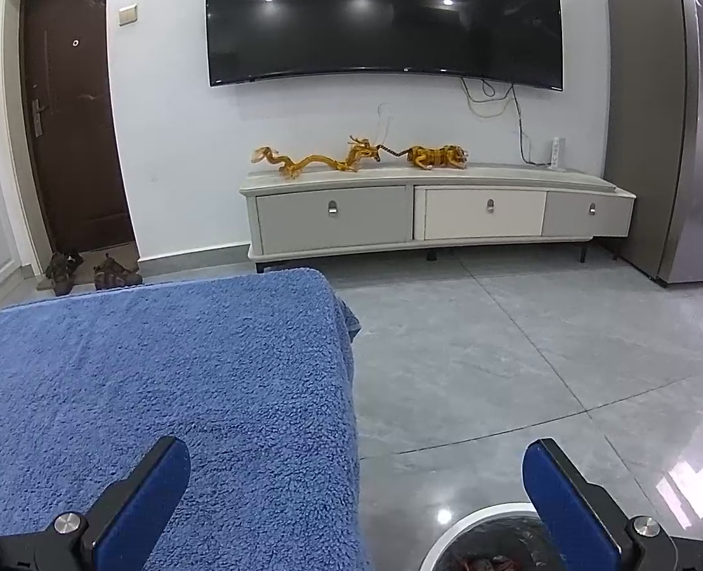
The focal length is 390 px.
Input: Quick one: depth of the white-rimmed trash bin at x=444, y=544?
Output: 0.35 metres
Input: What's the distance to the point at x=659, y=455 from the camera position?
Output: 0.66 metres
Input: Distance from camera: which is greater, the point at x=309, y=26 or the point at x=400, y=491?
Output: The point at x=309, y=26
